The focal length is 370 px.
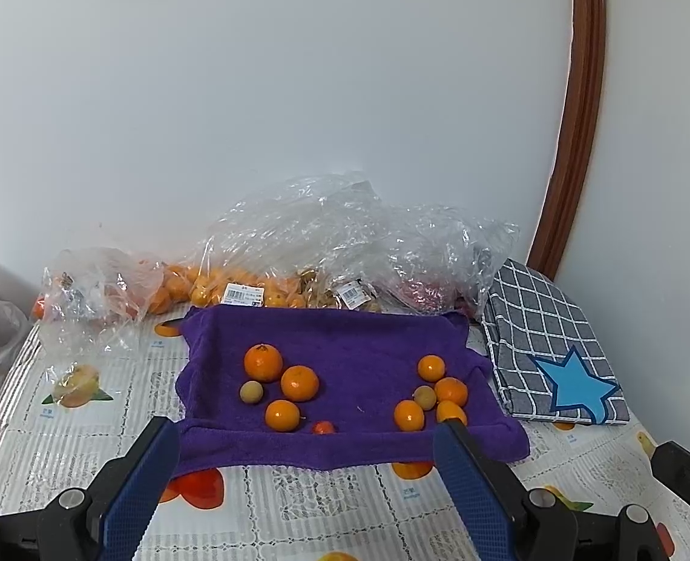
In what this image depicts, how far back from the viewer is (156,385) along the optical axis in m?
0.367

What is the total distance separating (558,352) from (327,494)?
16.72 inches

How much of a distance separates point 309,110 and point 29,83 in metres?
0.458

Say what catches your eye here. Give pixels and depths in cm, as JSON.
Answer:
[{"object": "blue star", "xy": [576, 383], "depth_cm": 45.9}, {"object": "purple towel", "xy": [350, 344], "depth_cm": 48.8}]

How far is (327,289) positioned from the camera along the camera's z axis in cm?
53.6

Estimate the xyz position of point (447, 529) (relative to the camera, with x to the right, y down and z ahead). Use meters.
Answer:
(0.099, 0.219, 0.272)

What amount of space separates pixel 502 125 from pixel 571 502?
0.632 metres

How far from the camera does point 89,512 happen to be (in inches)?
2.20

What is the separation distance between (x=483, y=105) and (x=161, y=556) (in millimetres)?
782

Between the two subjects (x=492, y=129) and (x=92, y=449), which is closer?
(x=92, y=449)

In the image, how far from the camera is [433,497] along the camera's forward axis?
304mm

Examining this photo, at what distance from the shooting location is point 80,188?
1.531 ft

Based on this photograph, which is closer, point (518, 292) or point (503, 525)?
point (503, 525)

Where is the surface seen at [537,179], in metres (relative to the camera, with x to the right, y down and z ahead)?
(0.417, -0.226, 0.709)

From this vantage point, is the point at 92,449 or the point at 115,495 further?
the point at 92,449

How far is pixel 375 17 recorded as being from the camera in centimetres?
48.4

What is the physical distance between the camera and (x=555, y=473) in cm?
33.8

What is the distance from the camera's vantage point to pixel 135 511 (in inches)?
2.62
